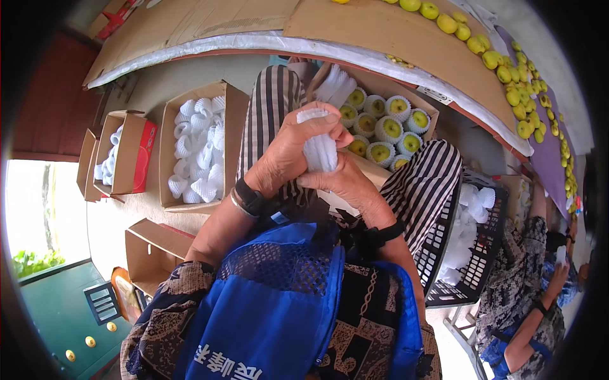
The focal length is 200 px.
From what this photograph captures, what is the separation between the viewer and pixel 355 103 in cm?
57.7

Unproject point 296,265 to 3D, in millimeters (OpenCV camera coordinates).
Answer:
(-6, 74, 199)

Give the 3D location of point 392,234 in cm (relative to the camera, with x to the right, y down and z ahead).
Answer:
(14.1, 5.8, 27.7)

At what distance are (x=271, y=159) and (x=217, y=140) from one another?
0.420 metres

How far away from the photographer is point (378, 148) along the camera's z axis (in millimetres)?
522

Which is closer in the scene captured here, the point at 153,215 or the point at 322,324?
the point at 322,324

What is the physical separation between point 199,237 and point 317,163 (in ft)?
0.750

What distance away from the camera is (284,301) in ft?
0.540

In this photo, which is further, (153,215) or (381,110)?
(153,215)

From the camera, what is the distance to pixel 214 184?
2.084 ft

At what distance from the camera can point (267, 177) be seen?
0.265 meters

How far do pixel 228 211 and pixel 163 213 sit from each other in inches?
31.69

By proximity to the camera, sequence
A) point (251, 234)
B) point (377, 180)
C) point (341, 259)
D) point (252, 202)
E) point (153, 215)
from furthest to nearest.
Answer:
1. point (153, 215)
2. point (377, 180)
3. point (251, 234)
4. point (252, 202)
5. point (341, 259)

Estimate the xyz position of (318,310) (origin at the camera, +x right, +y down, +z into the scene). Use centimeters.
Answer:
(1.4, 10.6, 15.8)

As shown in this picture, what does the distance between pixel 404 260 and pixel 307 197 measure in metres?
0.241

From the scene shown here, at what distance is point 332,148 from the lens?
270mm

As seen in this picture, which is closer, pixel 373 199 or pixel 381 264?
pixel 381 264

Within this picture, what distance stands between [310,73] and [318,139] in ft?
1.718

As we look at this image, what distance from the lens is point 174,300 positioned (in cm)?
16.5

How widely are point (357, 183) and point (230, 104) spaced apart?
0.465m

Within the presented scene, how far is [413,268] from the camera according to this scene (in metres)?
0.269

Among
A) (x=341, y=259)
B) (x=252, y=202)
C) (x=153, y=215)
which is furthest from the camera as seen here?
(x=153, y=215)

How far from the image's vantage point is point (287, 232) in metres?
0.261
